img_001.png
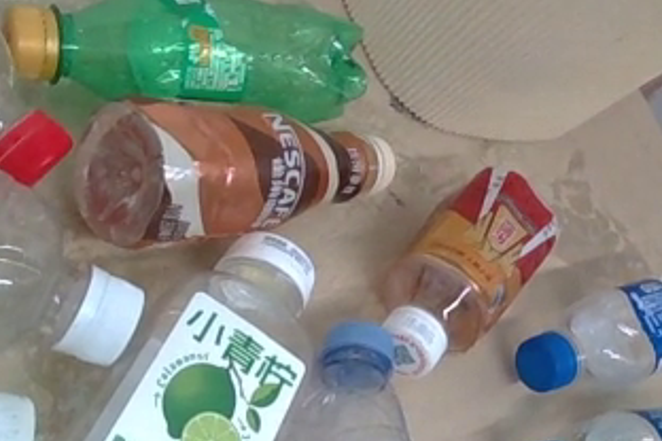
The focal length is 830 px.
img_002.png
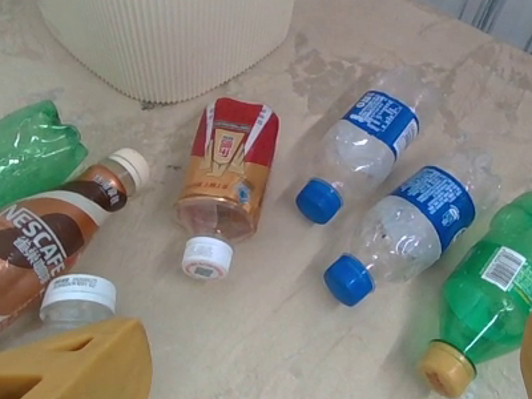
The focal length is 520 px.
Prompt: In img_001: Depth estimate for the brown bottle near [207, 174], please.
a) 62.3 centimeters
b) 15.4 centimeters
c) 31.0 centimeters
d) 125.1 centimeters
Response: c

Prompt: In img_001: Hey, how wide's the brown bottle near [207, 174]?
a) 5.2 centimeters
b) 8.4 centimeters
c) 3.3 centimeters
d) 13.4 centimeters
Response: a

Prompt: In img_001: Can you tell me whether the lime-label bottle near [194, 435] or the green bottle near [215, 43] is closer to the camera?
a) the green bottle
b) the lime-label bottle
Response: b

